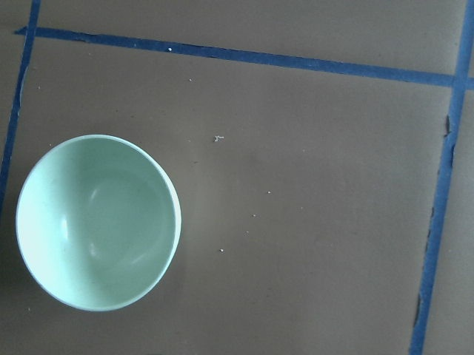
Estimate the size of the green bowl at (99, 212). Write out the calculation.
True size ≈ 13.4 cm
Opposite edges: (37, 163), (156, 282)
Apparent size = √((156 - 37)² + (282 - 163)²) = 168 px
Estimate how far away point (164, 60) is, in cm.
31.9
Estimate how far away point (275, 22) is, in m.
0.30
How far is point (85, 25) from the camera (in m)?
0.33
